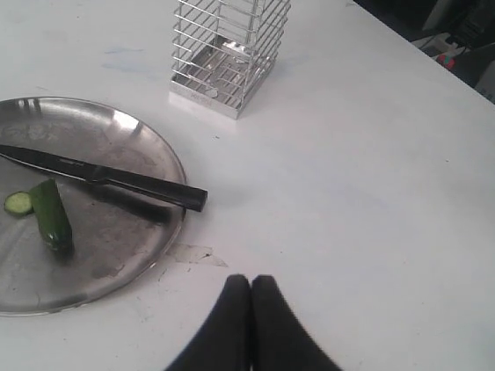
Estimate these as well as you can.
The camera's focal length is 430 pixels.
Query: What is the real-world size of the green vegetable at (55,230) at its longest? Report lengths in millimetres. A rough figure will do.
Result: 66 millimetres.
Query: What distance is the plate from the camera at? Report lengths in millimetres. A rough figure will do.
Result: 409 millimetres.
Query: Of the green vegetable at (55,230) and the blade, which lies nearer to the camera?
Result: The green vegetable.
